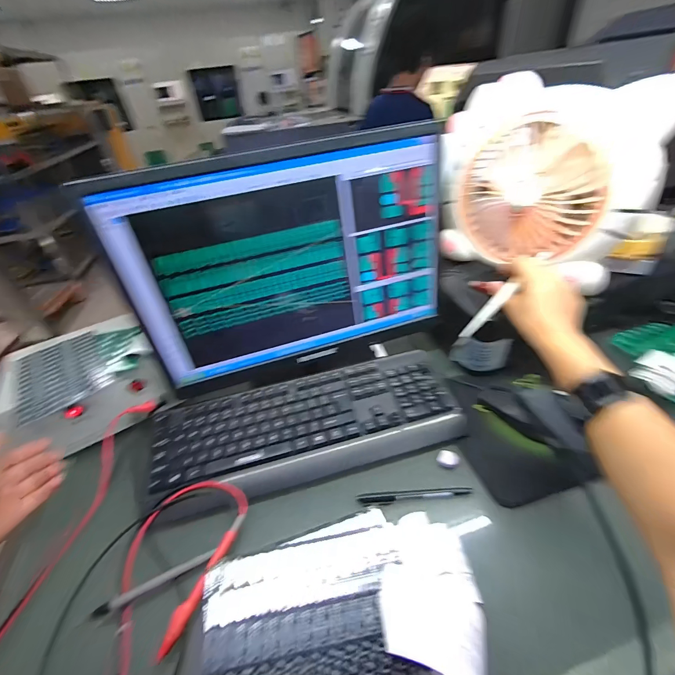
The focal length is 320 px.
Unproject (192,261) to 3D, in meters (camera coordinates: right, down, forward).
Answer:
(-0.178, -0.093, 0.398)

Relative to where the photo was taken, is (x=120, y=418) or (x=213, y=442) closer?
(x=213, y=442)

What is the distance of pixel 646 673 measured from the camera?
0.255 m

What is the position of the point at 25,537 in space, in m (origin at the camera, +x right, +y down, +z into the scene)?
(-0.386, 0.248, 0.401)

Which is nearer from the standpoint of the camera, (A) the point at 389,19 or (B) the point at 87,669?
(B) the point at 87,669

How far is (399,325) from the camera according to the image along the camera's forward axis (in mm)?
531

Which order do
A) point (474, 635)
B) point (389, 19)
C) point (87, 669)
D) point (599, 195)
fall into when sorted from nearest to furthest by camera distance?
point (474, 635), point (87, 669), point (599, 195), point (389, 19)

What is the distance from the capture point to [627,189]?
0.393m

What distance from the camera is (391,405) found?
0.474 meters

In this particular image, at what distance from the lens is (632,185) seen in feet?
1.278

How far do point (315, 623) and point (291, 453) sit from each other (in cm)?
19.1

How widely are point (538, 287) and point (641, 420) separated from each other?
0.581 feet

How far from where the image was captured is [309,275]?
0.454 meters

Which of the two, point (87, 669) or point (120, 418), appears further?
point (120, 418)

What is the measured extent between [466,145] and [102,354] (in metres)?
0.632

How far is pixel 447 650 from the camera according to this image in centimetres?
22.2

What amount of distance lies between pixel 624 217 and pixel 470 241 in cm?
19.9

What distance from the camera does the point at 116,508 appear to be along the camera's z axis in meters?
0.418

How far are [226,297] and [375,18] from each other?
100.87 inches

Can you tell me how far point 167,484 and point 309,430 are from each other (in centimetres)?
18.8

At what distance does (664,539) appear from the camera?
25.0 cm

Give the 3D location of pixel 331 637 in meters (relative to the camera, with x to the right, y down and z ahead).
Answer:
(-0.004, 0.227, 0.245)

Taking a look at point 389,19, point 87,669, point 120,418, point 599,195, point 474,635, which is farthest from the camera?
point 389,19
